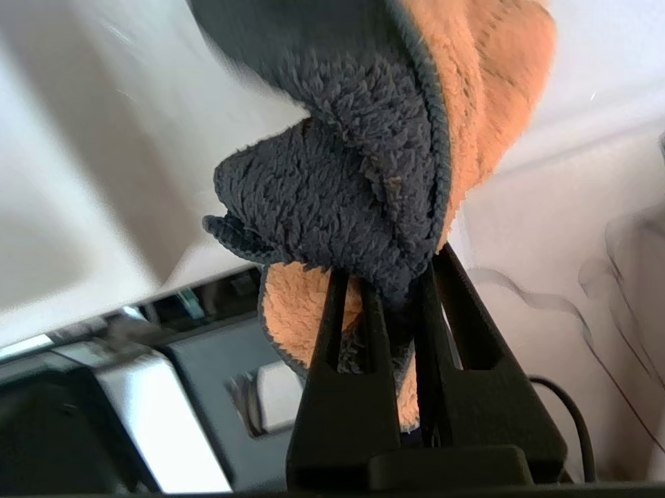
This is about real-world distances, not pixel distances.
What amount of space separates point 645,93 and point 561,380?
149.3 cm

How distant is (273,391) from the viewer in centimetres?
37.2

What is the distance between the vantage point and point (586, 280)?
4.219 feet

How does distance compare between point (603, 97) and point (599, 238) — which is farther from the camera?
point (599, 238)

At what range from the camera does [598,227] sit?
3.969 feet

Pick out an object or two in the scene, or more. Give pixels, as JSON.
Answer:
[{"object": "towel", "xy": [344, 187]}]

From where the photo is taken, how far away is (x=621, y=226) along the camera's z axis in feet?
3.970

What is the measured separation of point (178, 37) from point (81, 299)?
0.114 meters

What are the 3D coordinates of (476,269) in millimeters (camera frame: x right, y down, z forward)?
(412, 58, 1247)

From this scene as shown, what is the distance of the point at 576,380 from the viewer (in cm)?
146.4

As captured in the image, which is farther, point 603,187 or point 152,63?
point 603,187

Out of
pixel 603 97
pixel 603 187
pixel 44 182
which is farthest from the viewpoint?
pixel 603 187

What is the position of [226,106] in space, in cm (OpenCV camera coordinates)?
(-4.7, -6.4, 20.3)

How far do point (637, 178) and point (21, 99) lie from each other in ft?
4.501

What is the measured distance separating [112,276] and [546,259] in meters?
1.283

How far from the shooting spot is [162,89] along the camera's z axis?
197 millimetres

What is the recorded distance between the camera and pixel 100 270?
17.6 cm

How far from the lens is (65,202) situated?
0.517 ft
